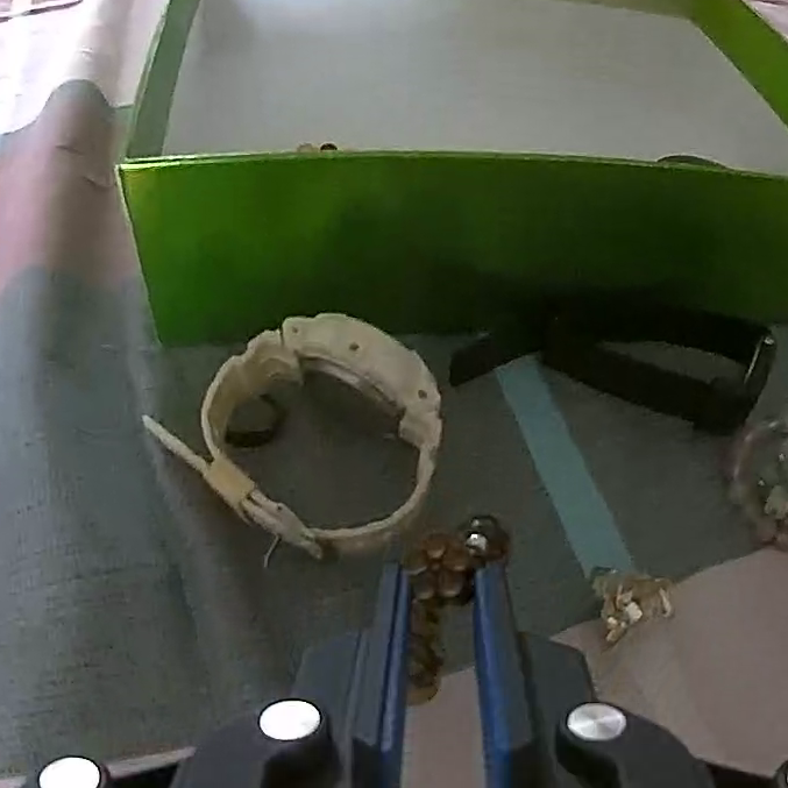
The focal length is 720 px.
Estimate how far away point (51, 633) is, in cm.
15.9
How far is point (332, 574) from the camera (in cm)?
18.4
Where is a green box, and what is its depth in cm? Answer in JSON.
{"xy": [246, 239], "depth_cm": 18.6}
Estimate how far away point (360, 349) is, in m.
0.184
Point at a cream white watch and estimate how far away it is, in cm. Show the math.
Position in the image: (342, 349)
Opposite edges: (236, 513), (395, 340)
Apparent size = √((395 − 236)² + (513 − 340)²) = 235 px
Physical size ≈ 6.0 cm
Distance from the camera = focal length × physical size / apparent size = 720 × 6.0 / 235 = 18.4 cm
